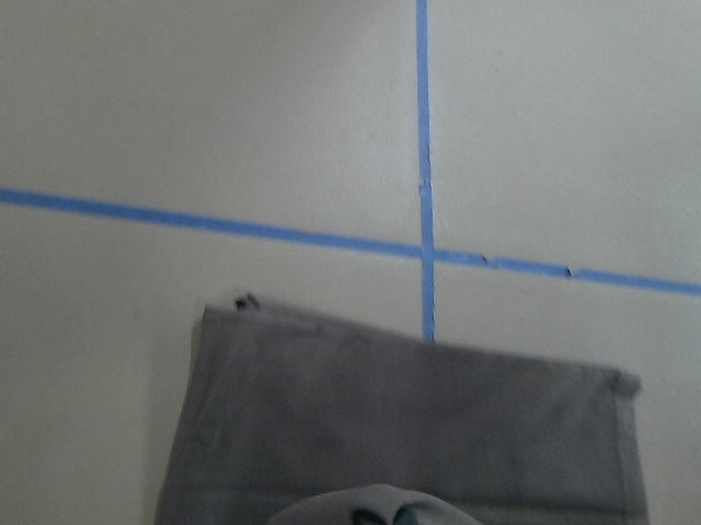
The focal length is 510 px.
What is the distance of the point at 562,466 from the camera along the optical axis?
0.340 metres

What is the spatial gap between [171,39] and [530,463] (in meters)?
0.386

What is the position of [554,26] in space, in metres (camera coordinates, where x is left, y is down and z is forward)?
(-0.191, -0.224, 0.476)

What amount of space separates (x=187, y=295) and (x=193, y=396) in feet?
0.200

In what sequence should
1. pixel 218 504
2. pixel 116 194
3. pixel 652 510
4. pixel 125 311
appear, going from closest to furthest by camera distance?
1. pixel 218 504
2. pixel 125 311
3. pixel 116 194
4. pixel 652 510

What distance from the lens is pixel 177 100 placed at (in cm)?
35.4

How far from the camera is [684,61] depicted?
1.672 feet

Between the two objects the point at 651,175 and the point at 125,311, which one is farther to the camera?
the point at 651,175

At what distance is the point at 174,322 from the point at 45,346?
0.070 metres

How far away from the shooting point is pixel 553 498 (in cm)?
33.2

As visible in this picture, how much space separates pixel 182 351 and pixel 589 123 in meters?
0.387

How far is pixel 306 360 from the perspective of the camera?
31.8 cm

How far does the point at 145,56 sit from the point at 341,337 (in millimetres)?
241

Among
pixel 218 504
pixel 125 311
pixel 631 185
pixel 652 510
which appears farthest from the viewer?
pixel 631 185

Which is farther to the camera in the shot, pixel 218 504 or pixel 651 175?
pixel 651 175

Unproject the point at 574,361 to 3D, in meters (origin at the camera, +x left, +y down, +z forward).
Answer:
(-0.161, 0.070, 0.368)

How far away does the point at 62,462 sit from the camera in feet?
0.889

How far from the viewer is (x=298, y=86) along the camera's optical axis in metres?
0.383

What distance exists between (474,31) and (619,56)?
15.4 cm

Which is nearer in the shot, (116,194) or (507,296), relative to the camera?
(116,194)

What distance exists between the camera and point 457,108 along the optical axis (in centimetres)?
41.5

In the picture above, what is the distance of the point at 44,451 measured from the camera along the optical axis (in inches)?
10.65

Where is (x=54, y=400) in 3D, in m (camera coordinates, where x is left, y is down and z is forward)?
(0.163, 0.075, 0.279)
